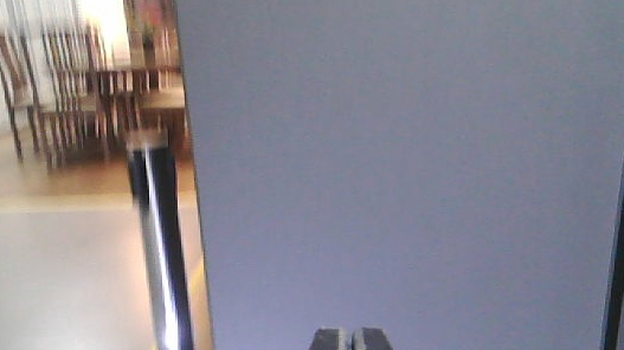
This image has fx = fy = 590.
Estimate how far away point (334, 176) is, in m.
0.52
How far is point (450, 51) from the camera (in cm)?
48.6
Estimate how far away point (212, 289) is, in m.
0.55
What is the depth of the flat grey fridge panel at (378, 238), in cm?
54.1
